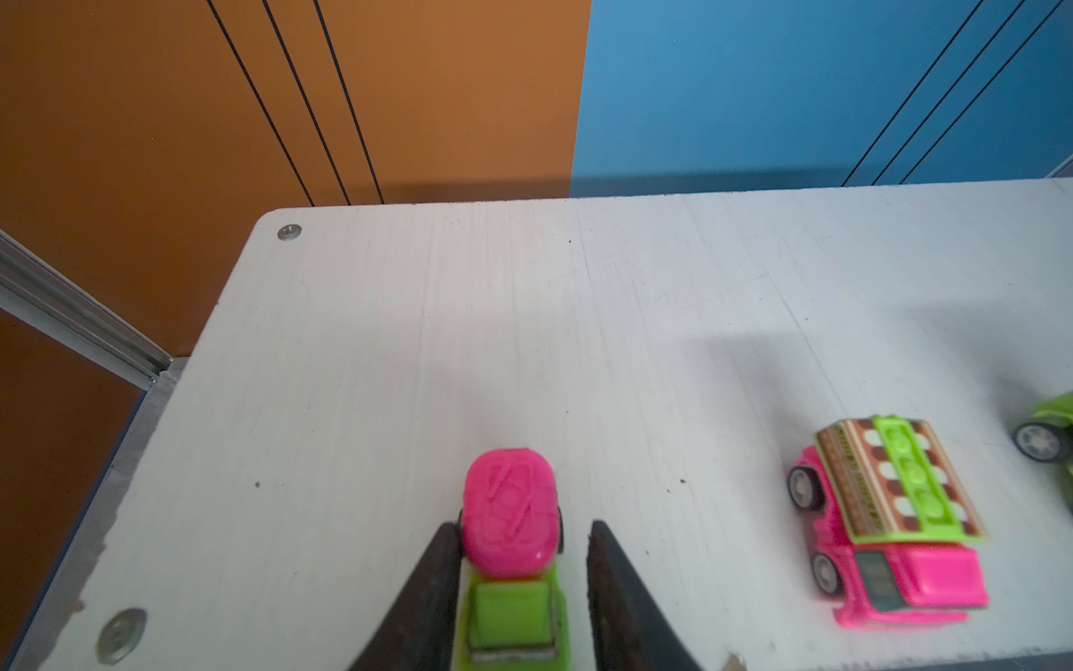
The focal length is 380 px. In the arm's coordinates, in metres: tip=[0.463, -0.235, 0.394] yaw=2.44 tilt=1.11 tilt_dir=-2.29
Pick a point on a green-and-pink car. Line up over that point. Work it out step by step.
Green-and-pink car: at (511, 558)
Going straight down, the gripper lands at: (520, 546)
Gap right in the picture ≈ -0.002 m
Gap up in the picture ≈ -0.003 m
Picture right, in the arm's axes = (cos(yaw), sin(yaw)) = (cos(2.44), sin(2.44)) = (-0.764, 0.645)
Picture up, in the arm's axes = (-sin(yaw), cos(yaw)) = (-0.645, -0.764)
Move = gap right * picture right + gap up * picture up = -0.002 * (-0.764, 0.645) + (-0.003) * (-0.645, -0.764) = (0.003, 0.001) m
New position = tip + move = (0.463, -0.235) + (0.003, 0.001) = (0.466, -0.234) m
Length of the move = sqrt(0.003^2 + 0.001^2) = 0.003 m
Lined up before the move (within 0.02 m)? 0.003 < 0.02, so yes
